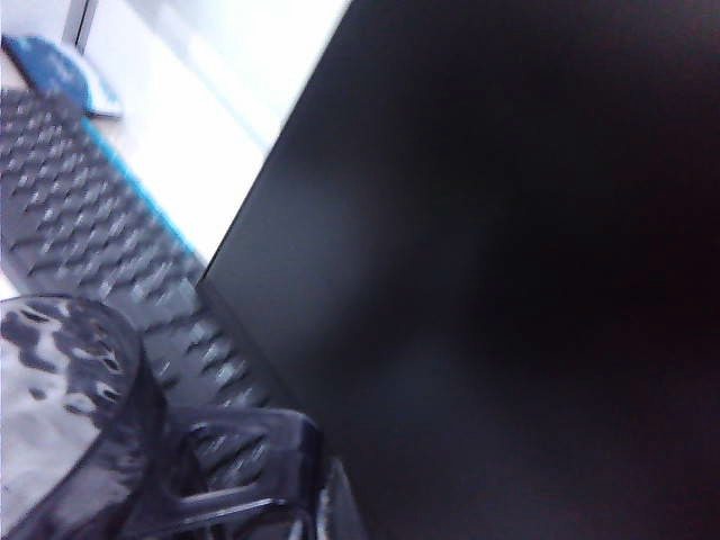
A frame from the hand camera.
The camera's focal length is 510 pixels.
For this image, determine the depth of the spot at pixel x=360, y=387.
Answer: 262 mm
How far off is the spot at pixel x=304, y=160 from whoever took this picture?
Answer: 257 mm
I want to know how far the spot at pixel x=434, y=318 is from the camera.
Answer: 228 mm
